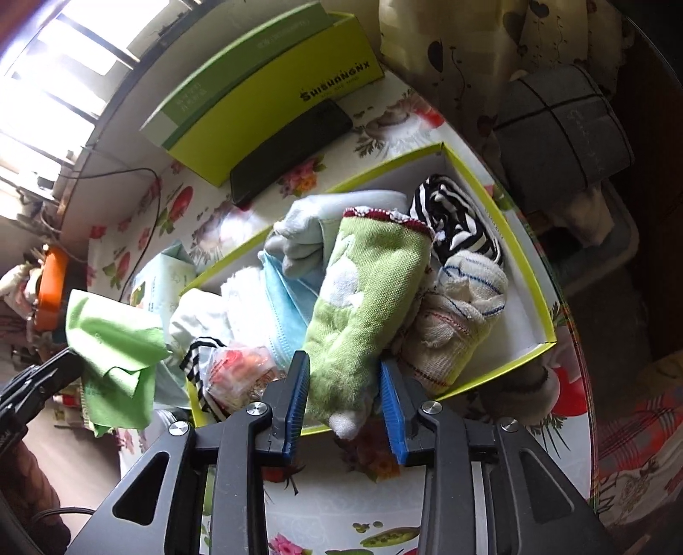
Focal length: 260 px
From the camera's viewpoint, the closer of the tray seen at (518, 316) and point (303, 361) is point (303, 361).
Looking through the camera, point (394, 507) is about 14.2 centimetres away.
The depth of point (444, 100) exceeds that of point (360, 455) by 10.4 centimetres.
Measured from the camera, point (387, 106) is 23.1 centimetres away.
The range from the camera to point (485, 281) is 12.1 centimetres.
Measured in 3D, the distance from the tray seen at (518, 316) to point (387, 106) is 24.2 centimetres.
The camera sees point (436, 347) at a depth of 12.2 centimetres.
